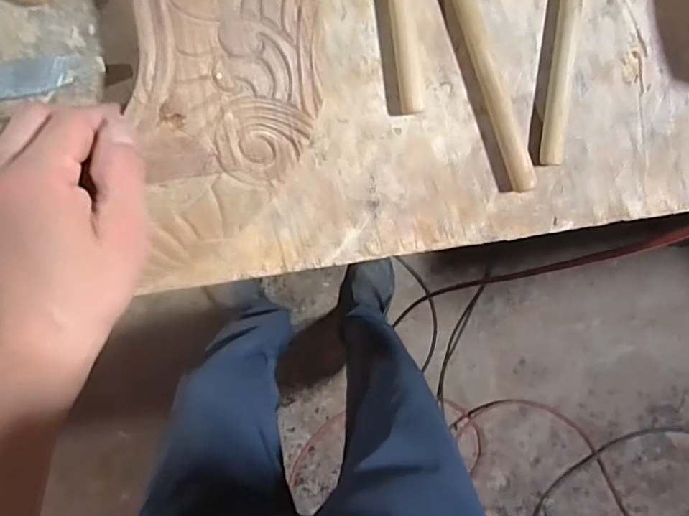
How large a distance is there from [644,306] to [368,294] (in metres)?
0.755

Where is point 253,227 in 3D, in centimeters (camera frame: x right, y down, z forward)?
(-5.7, -2.2, 33.8)

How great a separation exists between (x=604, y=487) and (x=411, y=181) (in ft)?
4.846

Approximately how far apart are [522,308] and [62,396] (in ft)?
3.845

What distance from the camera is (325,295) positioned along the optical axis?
1.267 meters

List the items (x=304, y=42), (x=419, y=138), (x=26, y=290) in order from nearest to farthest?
(x=26, y=290), (x=304, y=42), (x=419, y=138)

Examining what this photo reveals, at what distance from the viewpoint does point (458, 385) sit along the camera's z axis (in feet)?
4.403

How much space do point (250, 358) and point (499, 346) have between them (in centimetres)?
70.6

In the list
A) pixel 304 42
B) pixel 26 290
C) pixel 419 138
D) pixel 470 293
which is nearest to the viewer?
pixel 26 290

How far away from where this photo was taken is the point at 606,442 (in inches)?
56.50

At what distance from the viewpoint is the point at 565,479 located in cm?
144.0

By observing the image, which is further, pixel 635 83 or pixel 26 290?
pixel 635 83

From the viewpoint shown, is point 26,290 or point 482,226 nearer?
point 26,290

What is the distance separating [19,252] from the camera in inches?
10.03

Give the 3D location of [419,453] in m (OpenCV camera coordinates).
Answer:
(0.087, 0.215, 0.598)

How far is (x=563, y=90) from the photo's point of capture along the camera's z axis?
0.306m

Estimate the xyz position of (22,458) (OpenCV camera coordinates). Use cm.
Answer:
(-15.1, 9.3, 27.6)

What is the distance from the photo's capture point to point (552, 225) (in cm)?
34.0

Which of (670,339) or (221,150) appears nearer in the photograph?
(221,150)

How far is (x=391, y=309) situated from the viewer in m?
1.236

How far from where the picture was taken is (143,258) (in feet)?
0.891

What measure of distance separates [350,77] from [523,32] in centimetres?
11.8

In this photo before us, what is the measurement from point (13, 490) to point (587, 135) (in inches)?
14.88
